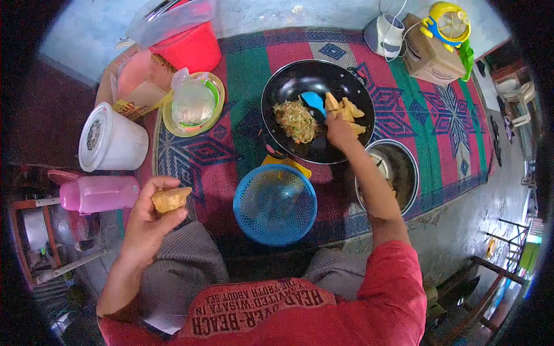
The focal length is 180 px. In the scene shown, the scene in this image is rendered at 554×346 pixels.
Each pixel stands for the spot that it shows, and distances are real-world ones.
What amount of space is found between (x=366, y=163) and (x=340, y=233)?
0.32 m

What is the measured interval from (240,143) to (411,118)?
0.70m

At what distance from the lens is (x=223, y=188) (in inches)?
22.49

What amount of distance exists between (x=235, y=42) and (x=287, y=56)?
24.0 cm

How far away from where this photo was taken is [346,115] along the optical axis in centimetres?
52.8

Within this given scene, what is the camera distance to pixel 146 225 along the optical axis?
6.28 inches

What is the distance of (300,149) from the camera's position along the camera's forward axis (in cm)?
58.0

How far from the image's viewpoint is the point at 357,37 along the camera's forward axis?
57.3 centimetres

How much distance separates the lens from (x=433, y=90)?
1.825 feet

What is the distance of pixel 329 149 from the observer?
0.57 m

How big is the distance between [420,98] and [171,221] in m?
0.98

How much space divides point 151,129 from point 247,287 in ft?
2.23

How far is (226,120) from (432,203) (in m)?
0.92

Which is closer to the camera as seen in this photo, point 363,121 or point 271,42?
point 363,121

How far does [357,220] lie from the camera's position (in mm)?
572

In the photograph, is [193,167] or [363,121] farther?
[193,167]

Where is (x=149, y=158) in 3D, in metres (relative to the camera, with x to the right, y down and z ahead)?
(-0.513, -0.080, 0.559)

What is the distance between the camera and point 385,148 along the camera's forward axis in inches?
20.96

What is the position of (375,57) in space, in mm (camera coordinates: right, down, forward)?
(428, -545, 570)

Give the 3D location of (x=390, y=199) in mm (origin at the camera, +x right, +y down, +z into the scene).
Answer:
(220, 41, 299)
